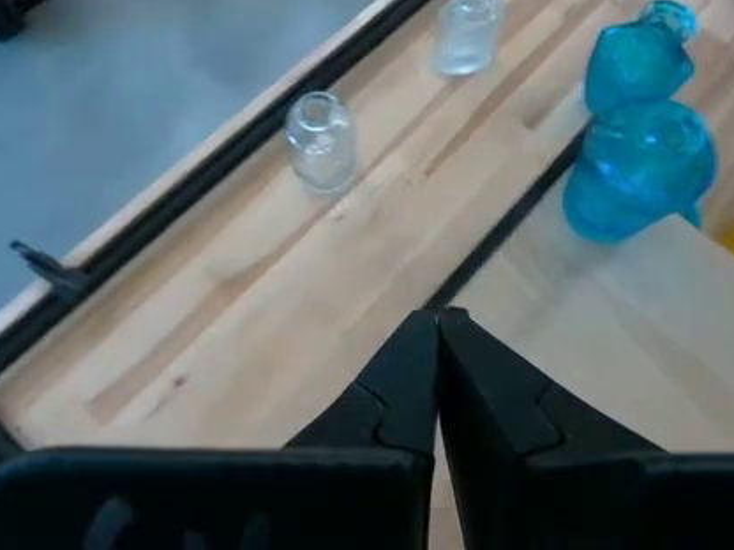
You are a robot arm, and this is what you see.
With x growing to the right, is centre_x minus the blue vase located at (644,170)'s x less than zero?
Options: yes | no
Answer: yes
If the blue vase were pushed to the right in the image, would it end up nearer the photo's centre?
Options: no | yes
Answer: no
